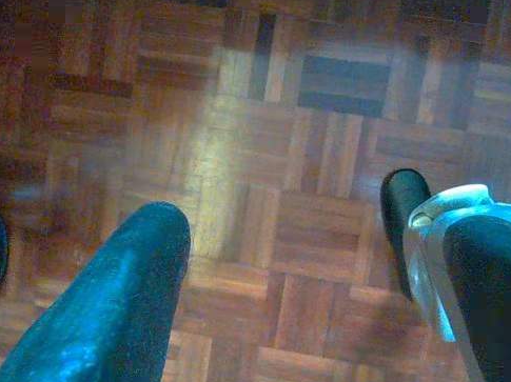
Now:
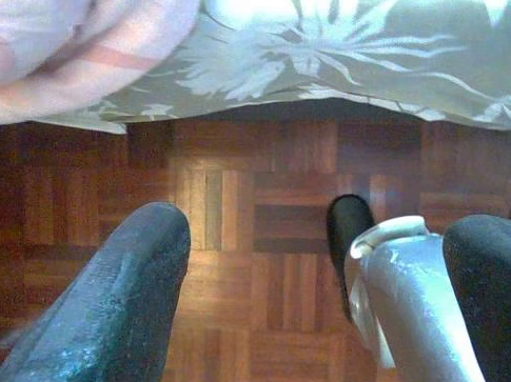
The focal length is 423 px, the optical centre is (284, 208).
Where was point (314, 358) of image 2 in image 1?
[344, 224]
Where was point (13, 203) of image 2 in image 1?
[50, 27]
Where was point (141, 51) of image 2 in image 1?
out of view
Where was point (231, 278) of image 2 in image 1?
[269, 130]
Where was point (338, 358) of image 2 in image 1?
[369, 226]
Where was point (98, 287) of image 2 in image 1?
on the gripper
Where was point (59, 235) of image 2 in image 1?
[94, 66]
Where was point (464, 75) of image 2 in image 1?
out of view
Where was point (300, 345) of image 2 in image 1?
[332, 209]
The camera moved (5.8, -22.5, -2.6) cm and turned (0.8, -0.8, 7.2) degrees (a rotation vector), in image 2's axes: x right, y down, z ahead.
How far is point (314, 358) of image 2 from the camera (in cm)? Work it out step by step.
Same point in image 1: (344, 224)
Lens distortion: small
Corrected for the turn = (344, 224) rotated by (-0.8, 0.8, -7.2) degrees = (352, 222)
Shift in y = 222 - 358 = -136 px
Pixels from centre = 222 - 208 = 14 px
Depth = (focal length × move down - pixels from centre × move ahead) / shift = (423 × (-22.5) - 14 × (-2.6)) / (-136) = (-9517.5 - (-36.4)) / (-136) = -9481.1 / (-136) = 69.7 cm
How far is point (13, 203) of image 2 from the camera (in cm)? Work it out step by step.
Same point in image 1: (50, 27)
Lens distortion: small
Corrected for the turn = (50, 27) rotated by (-0.8, 0.8, -7.2) degrees = (39, 65)
Shift in y = 65 - 203 = -138 px
Pixels from centre = 65 - 208 = -143 px
Depth = (focal length × move down - pixels from centre × move ahead) / shift = (423 × (-22.5) - (-143) × (-2.6)) / (-138) = (-9517.5 - 371.8) / (-138) = -9889.3 / (-138) = 71.7 cm
